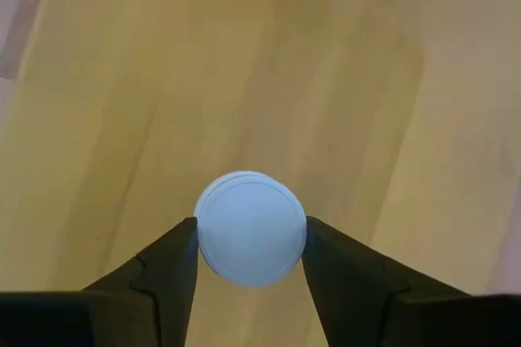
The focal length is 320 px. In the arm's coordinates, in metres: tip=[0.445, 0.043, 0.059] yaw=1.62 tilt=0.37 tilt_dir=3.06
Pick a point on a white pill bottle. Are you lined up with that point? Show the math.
White pill bottle: pixel (250, 228)
Going straight down, the gripper lands at: (251, 229)
Error right in the image ~ -0.002 m
Error up in the image ~ 0.002 m
Image right, in the arm's axes = (cos(yaw), sin(yaw)) = (cos(1.62), sin(1.62)) = (-0.049, 0.999)
Image up, in the arm's axes = (-sin(yaw), cos(yaw)) = (-0.999, -0.049)
Move = error right * image right + error up * image up = -0.002 * (-0.049, 0.999) + 0.002 * (-0.999, -0.049) = (-0.002, -0.002) m
New position = tip + move = (0.445, 0.043) + (-0.002, -0.002) = (0.443, 0.041) m
Length of the move = sqrt((-0.002)**2 + (-0.002)**2) = 0.003 m
Lined up (within 0.02 m)? 0.003 < 0.02, so yes
